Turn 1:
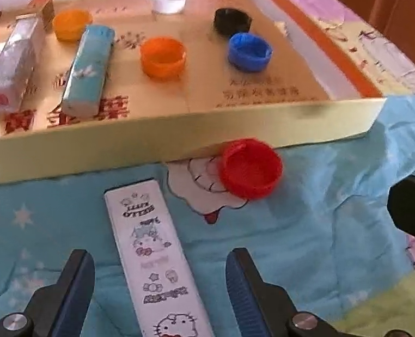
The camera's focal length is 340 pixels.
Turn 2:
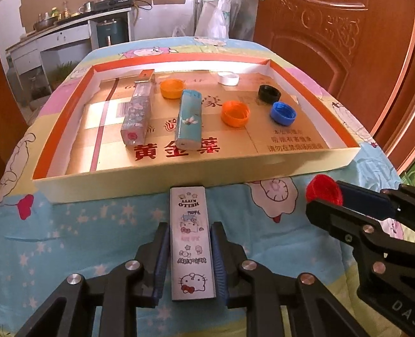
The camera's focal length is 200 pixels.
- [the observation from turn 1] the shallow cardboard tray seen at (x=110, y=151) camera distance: 15.0cm.
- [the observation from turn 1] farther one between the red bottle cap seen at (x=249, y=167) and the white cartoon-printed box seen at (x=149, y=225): The red bottle cap.
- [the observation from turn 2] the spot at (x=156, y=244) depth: 9.2cm.
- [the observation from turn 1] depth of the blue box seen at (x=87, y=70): 18.5cm.
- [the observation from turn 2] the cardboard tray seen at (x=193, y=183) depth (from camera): 13.9cm.
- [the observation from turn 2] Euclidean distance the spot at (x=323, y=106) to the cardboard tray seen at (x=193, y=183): 19.4cm.
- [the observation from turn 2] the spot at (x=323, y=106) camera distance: 20.8cm.
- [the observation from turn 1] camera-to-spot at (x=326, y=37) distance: 22.4cm.
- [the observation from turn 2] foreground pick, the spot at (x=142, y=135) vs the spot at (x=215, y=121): The spot at (x=142, y=135).
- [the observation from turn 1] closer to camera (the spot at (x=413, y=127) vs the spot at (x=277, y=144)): The spot at (x=277, y=144).
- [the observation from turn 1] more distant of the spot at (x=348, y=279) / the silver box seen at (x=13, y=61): The silver box seen at (x=13, y=61).
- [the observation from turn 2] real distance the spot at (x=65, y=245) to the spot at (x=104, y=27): 177.4cm.
